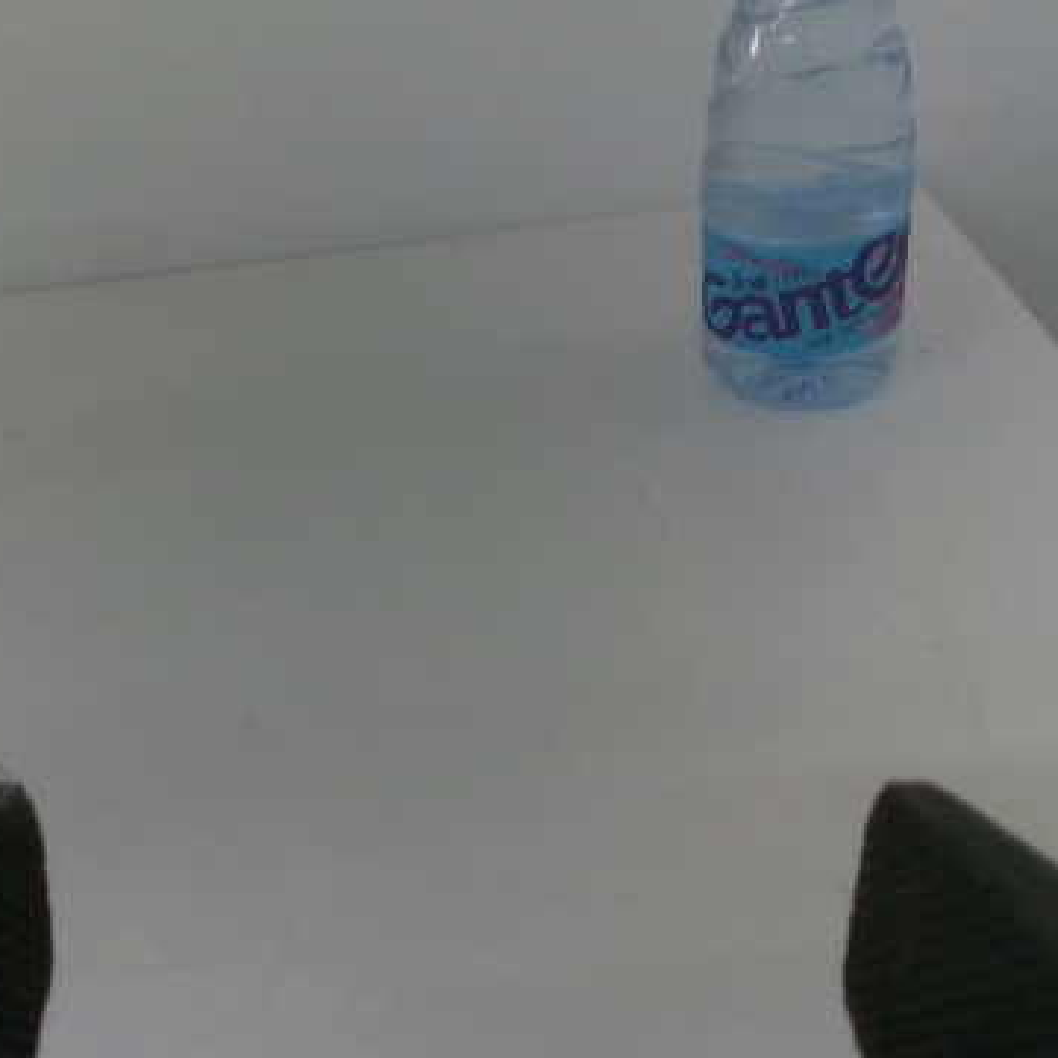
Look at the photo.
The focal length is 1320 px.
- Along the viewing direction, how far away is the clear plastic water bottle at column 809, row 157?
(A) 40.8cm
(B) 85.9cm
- A
